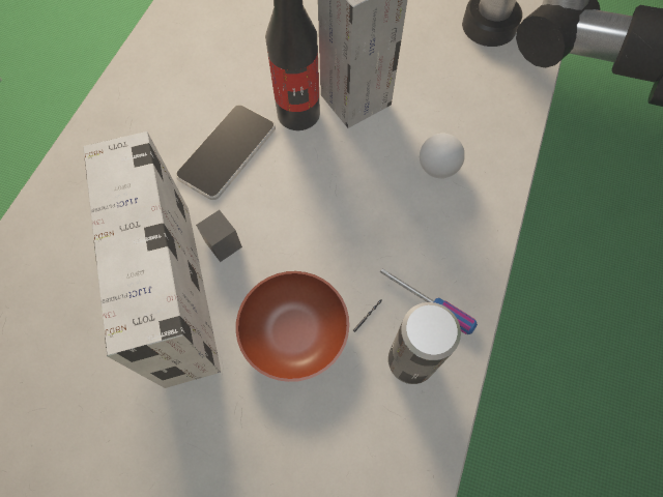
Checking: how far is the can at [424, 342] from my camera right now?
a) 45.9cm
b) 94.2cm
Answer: a
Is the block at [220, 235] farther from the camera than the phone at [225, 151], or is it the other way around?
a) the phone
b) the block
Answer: a
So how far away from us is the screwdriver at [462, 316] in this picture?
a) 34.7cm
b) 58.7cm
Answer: b
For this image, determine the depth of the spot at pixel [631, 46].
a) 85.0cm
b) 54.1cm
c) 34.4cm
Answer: b
